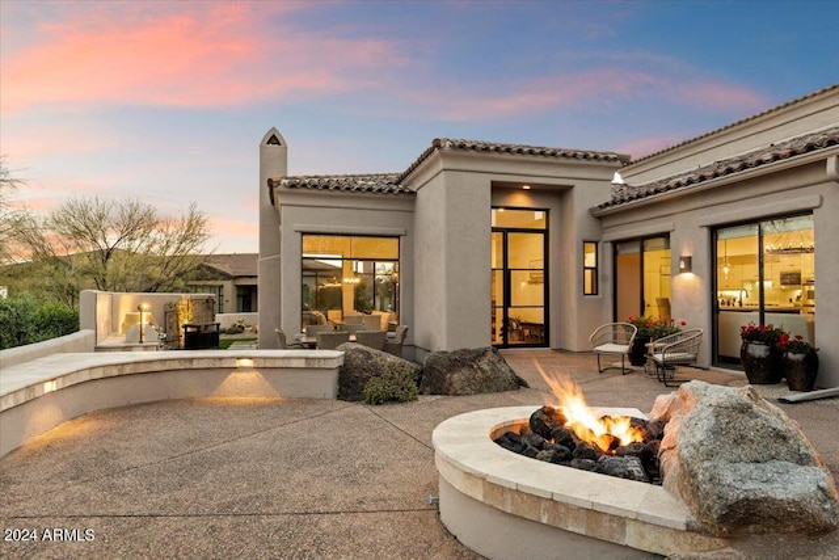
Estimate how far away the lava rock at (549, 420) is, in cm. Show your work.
Edges: (532, 432), (557, 409)
Physical size ≈ 27.7 cm
Size in the image = √((557 − 532)² + (432 − 409)²) = 34 px
Focal length ≈ 520 px
Distance = focal length × physical size / size in the image = 520 × 27.7 / 34 = 423.6 cm
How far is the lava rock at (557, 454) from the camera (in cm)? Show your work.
Edges: (539, 453), (572, 458)
Physical size ≈ 23.4 cm
Size in the image = √((572 − 539)² + (458 − 453)²) = 33 px
Distance = focal length × physical size / size in the image = 520 × 23.4 / 33 = 368.7 cm
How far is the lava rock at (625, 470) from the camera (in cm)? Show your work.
Edges: (596, 465), (647, 475)
Physical size ≈ 32.6 cm
Size in the image = √((647 − 596)² + (475 − 465)²) = 52 px
Distance = focal length × physical size / size in the image = 520 × 32.6 / 52 = 326.0 cm
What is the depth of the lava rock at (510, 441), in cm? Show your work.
Edges: (498, 436), (525, 449)
Physical size ≈ 23.1 cm
Size in the image = √((525 − 498)² + (449 − 436)²) = 30 px
Distance = focal length × physical size / size in the image = 520 × 23.1 / 30 = 400.4 cm
